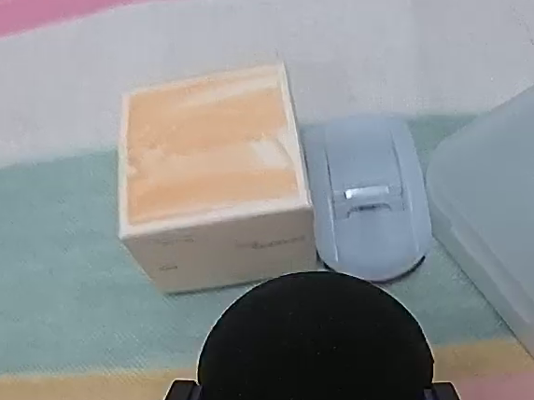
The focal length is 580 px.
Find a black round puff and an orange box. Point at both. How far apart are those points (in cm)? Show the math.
Black round puff: at (315, 393), depth ≈ 11.6 cm
Orange box: at (210, 170), depth ≈ 14.8 cm
Offset in the image plane ≈ 5.8 cm
Depth offset = 14.8 - 11.6 = 3.2 cm
Total distance = √(offset in the image plane² + depth offset²) = √(5.8² + 3.2²) = 6.6 cm
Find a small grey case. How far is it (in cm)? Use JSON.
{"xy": [369, 207], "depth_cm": 17.9}
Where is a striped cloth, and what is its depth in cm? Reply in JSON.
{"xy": [406, 44], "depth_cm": 22.0}
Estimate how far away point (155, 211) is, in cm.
14.4
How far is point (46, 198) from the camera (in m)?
0.200
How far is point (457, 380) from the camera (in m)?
0.166
